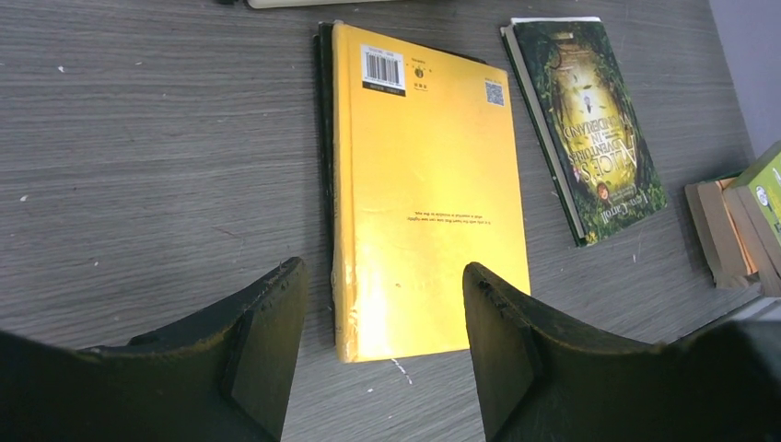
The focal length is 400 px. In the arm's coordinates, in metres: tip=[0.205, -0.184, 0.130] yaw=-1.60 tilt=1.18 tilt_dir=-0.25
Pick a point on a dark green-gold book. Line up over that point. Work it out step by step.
Dark green-gold book: at (576, 94)
Going straight down, the gripper lands at: (299, 293)
Gap right in the image ≈ 0.254 m
Gap up in the image ≈ 0.201 m
Image right, in the arm's axes = (cos(yaw), sin(yaw)) = (cos(-1.60), sin(-1.60)) = (-0.029, -1.000)
Image up, in the arm's axes = (-sin(yaw), cos(yaw)) = (1.000, -0.029)
Move = gap right × image right + gap up × image up = 0.254 × (-0.029, -1.000) + 0.201 × (1.000, -0.029) = (0.194, -0.260) m
Goal = tip + move = (0.205, -0.184) + (0.194, -0.260) = (0.399, -0.444) m
Length of the move = √(0.194² + (-0.260)²) = 0.324 m
Lined up before moving (within 0.02 m)? 0.324 ≥ 0.02, so no
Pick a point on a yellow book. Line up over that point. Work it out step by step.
Yellow book: at (429, 216)
Going straight down, the gripper lands at: (299, 293)
Gap right in the image ≈ 0.074 m
Gap up in the image ≈ 0.050 m
Image right, in the arm's axes = (cos(yaw), sin(yaw)) = (cos(-1.60), sin(-1.60)) = (-0.029, -1.000)
Image up, in the arm's axes = (-sin(yaw), cos(yaw)) = (1.000, -0.029)
Move = gap right × image right + gap up × image up = 0.074 × (-0.029, -1.000) + 0.050 × (1.000, -0.029) = (0.048, -0.075) m
Goal = tip + move = (0.205, -0.184) + (0.048, -0.075) = (0.253, -0.259) m
Length of the move = √(0.048² + (-0.075)²) = 0.089 m
Lined up before moving (within 0.02 m)? 0.089 ≥ 0.02, so no
